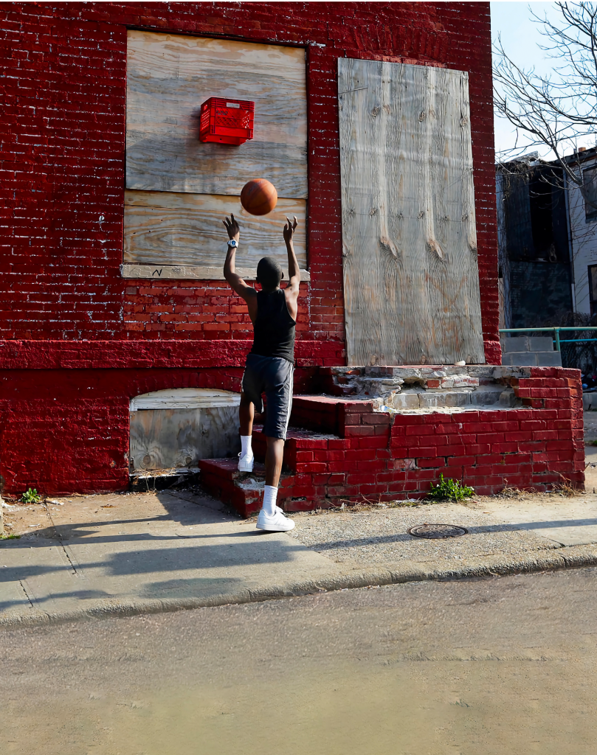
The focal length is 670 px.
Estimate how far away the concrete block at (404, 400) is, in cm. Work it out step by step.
Edges: (393, 401), (419, 400)
True size ~ 25.9 cm
Apparent size = sqrt((419 - 393)**2 + (401 - 400)**2) = 26 px
Depth = focal length * true size / apparent size = 670 * 25.9 / 26 = 667.4 cm
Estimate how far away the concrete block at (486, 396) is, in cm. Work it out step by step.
Edges: (470, 393), (503, 391)
True size ~ 33.5 cm
Apparent size = sqrt((503 - 470)**2 + (393 - 391)**2) = 33 px
Depth = focal length * true size / apparent size = 670 * 33.5 / 33 = 680.2 cm
